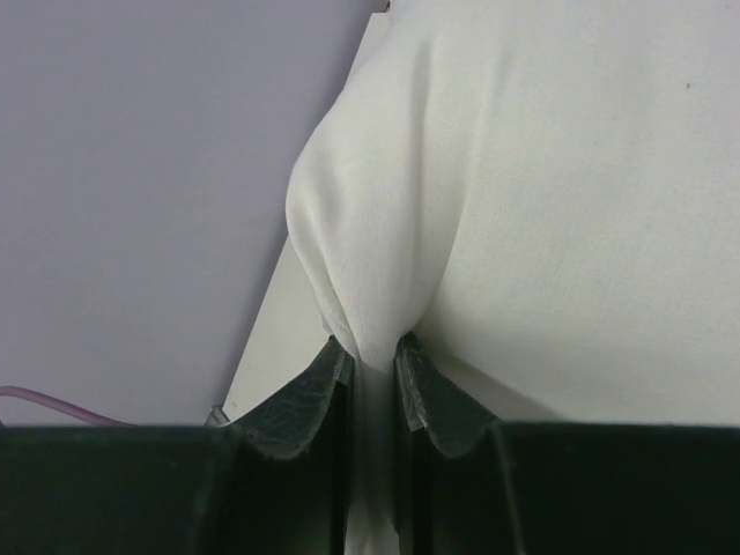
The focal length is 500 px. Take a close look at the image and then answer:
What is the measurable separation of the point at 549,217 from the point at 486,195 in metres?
0.021

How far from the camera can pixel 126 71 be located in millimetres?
610

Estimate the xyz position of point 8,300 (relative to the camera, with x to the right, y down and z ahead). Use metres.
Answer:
(-0.446, 0.028, 0.626)

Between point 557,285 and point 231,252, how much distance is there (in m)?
0.699

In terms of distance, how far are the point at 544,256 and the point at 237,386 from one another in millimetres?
761

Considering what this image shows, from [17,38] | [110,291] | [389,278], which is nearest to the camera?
[389,278]

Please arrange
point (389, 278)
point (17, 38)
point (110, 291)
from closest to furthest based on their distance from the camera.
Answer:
point (389, 278), point (17, 38), point (110, 291)

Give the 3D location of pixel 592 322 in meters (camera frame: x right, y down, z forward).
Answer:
(0.069, 0.014, 0.152)

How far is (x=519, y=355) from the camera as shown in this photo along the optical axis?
0.156m

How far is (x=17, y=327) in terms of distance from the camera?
64.5 centimetres

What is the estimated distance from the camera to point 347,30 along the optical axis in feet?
2.527

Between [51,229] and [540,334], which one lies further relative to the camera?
[51,229]

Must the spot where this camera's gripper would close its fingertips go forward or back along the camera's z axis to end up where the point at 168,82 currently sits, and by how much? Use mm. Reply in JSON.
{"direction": "forward", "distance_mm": 494}

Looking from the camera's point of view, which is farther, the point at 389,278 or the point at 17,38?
the point at 17,38

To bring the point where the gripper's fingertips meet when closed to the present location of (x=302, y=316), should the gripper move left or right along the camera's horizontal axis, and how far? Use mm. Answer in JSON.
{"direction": "left", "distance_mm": 99}

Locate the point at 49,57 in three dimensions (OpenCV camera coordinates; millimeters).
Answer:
(-354, -244, 558)

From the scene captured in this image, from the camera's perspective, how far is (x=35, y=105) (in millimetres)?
567

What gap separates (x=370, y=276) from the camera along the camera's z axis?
5.29 inches

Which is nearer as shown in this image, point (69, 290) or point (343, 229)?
point (343, 229)

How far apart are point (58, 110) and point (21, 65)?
0.179 ft

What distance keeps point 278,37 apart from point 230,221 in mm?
275

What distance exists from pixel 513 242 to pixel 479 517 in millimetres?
126

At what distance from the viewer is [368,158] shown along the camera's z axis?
0.153m

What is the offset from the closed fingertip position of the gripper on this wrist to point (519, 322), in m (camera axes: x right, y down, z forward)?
(0.045, -0.005, 0.005)

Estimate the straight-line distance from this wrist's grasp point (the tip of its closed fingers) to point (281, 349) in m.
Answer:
0.632

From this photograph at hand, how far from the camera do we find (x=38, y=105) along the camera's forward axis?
56.9cm

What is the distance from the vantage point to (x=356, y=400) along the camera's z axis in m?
0.118
